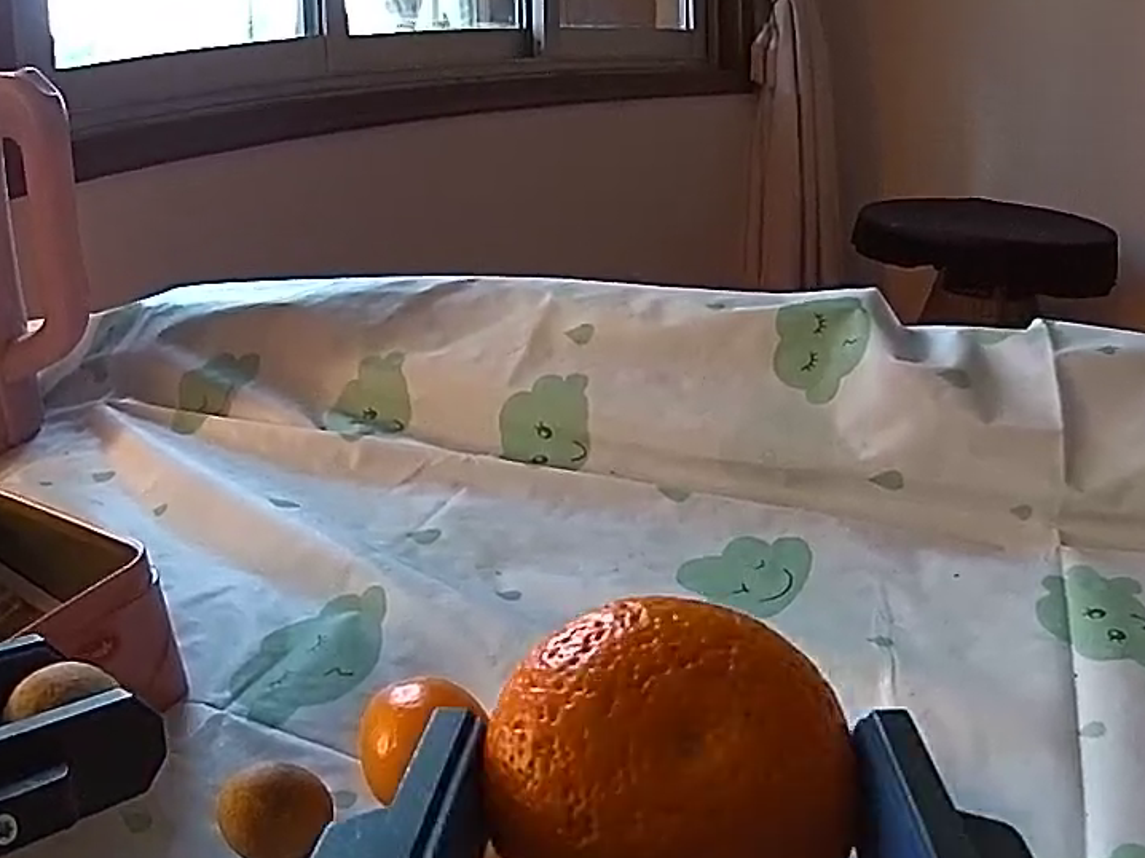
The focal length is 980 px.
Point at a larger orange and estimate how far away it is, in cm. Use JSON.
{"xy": [665, 750], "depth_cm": 10.3}
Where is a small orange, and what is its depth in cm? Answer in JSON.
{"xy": [391, 721], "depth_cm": 22.5}
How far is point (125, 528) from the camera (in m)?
0.376
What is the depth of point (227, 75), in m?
1.279
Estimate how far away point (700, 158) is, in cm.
219.8
